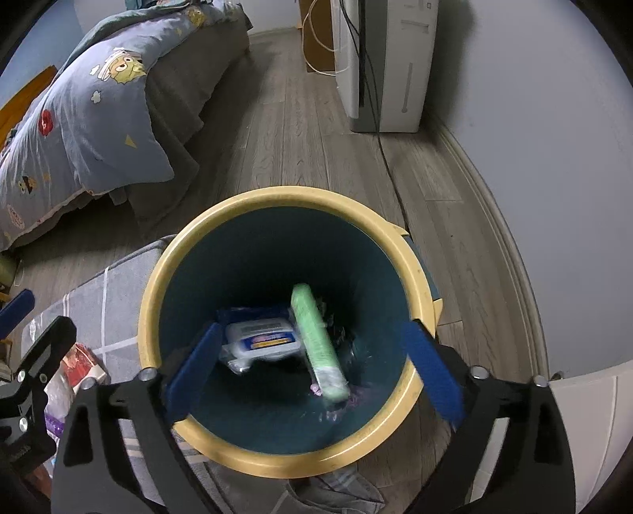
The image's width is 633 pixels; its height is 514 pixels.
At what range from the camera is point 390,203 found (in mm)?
546

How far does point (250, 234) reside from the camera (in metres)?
0.26

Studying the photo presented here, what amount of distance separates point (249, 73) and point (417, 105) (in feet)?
3.43

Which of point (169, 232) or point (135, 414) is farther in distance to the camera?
point (169, 232)

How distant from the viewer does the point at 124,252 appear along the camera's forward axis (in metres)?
0.55

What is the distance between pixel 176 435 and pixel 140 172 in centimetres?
49.1

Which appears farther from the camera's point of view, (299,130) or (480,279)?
(299,130)

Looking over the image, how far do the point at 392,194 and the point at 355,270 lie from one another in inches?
14.02

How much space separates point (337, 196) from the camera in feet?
0.73

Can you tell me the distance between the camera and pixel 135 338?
0.669 feet

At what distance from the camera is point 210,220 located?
228mm

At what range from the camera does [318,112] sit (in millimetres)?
763

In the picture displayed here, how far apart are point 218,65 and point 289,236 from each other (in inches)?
43.86

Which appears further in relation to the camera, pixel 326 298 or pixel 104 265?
pixel 104 265

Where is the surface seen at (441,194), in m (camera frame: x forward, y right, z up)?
(0.550, 0.329, 0.167)

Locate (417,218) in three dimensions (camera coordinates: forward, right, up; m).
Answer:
(0.521, 0.241, 0.095)

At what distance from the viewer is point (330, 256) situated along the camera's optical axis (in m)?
0.29

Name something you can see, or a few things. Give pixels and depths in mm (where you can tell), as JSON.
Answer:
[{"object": "blue wipes pack", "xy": [261, 336], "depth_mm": 291}, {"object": "green medicine box", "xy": [319, 344]}]
